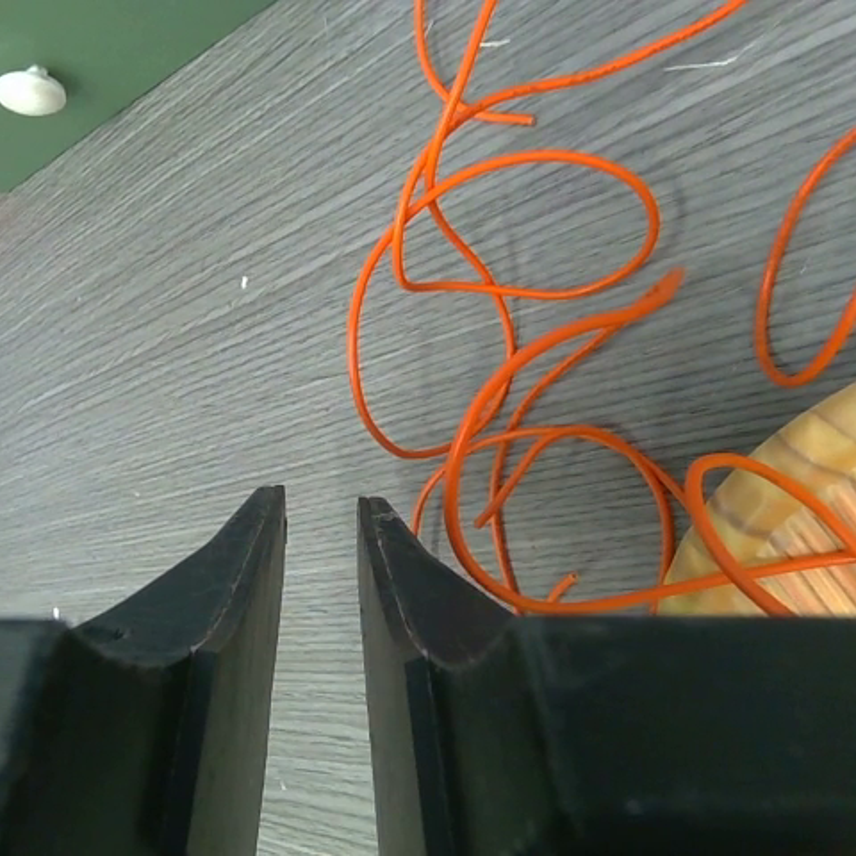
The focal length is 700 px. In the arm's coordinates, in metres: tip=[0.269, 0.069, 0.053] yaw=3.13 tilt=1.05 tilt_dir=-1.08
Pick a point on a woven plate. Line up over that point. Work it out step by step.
Woven plate: at (837, 450)
Going straight down, the gripper lands at: (418, 497)
Error right in the picture ≈ 0.090 m
Error up in the picture ≈ 0.016 m
Picture right, in the arm's axes = (cos(yaw), sin(yaw)) = (cos(3.13), sin(3.13)) = (-1.000, 0.012)
Picture up, in the arm's axes = (-sin(yaw), cos(yaw)) = (-0.012, -1.000)
Move = error right × picture right + error up × picture up = 0.090 × (-1.000, 0.012) + 0.016 × (-0.012, -1.000) = (-0.090, -0.015) m
Goal = tip + move = (0.269, 0.069) + (-0.090, -0.015) = (0.179, 0.054) m
Length of the move = √((-0.090)² + (-0.015)²) = 0.091 m
Lined up already (within 0.02 m)? 0.091 ≥ 0.02, so no
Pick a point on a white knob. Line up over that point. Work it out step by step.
White knob: at (29, 93)
Going straight down, the gripper lands at: (418, 497)
Error right in the picture ≈ -0.116 m
Error up in the picture ≈ 0.122 m
Picture right, in the arm's axes = (cos(yaw), sin(yaw)) = (cos(3.13), sin(3.13)) = (-1.000, 0.012)
Picture up, in the arm's axes = (-sin(yaw), cos(yaw)) = (-0.012, -1.000)
Move = error right × picture right + error up × picture up = -0.116 × (-1.000, 0.012) + 0.122 × (-0.012, -1.000) = (0.115, -0.123) m
Goal = tip + move = (0.269, 0.069) + (0.115, -0.123) = (0.384, -0.054) m
Length of the move = √(0.115² + (-0.123)²) = 0.168 m
Lined up already (within 0.02 m)? 0.168 ≥ 0.02, so no
